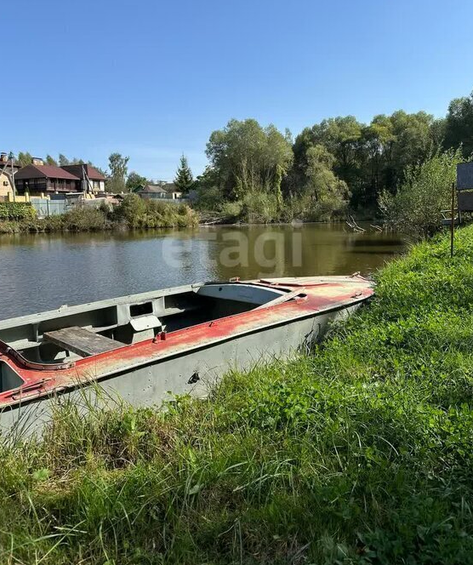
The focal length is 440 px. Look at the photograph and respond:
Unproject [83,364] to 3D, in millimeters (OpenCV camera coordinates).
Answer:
(-1581, 850, 4578)

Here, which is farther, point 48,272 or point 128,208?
point 128,208

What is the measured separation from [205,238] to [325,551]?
3540 centimetres

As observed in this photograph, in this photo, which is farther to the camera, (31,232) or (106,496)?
(31,232)

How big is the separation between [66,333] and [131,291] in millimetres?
10427

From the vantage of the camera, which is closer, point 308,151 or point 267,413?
point 267,413

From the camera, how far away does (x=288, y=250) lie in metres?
28.0

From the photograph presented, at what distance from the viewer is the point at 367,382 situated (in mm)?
4295

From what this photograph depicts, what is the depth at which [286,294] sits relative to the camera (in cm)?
747

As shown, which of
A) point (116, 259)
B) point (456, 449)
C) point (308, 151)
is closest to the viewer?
point (456, 449)

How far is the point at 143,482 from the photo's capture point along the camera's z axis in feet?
9.14

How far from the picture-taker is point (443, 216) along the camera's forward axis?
20273 millimetres

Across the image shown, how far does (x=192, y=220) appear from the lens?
50.4m

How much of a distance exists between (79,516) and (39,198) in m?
51.8

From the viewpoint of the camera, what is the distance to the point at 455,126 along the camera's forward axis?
46.5 m

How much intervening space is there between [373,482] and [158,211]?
4792 cm

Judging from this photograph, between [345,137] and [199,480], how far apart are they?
61791 mm

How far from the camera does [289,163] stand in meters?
61.4

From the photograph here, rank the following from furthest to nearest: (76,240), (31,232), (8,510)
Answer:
1. (31,232)
2. (76,240)
3. (8,510)

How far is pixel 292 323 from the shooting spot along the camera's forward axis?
6.25m

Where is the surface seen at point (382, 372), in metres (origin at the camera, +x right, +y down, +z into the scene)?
(1.52, 0.94, 4.64)

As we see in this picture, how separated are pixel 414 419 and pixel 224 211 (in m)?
53.2

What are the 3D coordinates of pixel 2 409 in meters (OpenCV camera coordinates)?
(-1.96, 1.07, 3.70)
